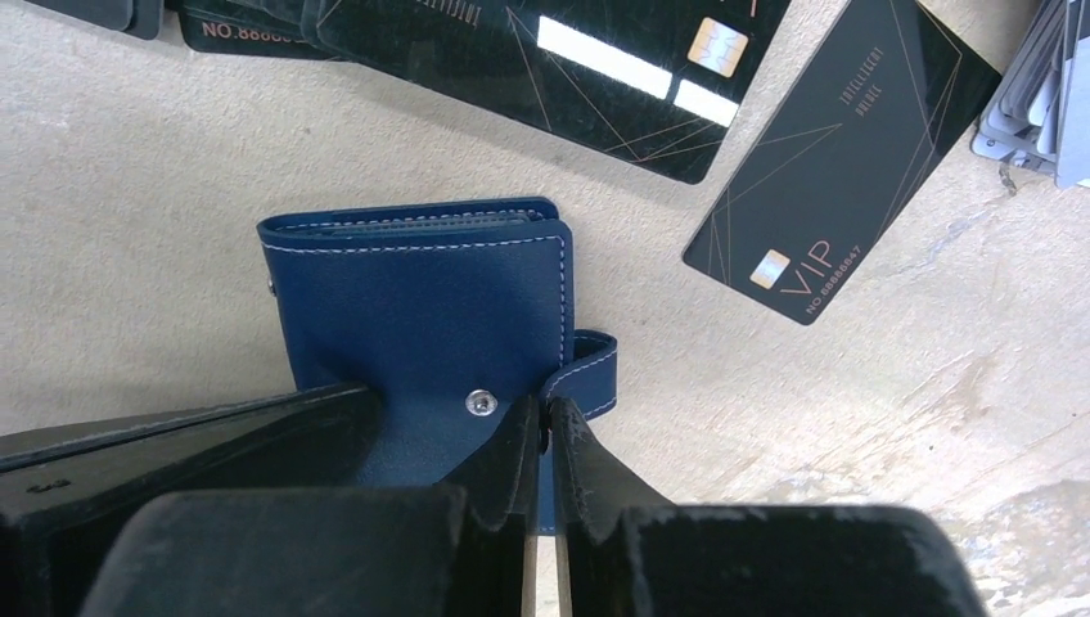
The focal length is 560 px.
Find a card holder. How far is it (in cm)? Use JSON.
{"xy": [424, 296], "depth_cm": 14.3}
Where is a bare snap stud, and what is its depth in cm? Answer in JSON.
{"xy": [477, 402], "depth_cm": 15.9}
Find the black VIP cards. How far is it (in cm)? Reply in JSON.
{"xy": [843, 166], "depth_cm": 15.7}
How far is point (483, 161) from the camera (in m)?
0.142
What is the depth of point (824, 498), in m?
0.222
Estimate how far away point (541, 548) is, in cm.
8.5
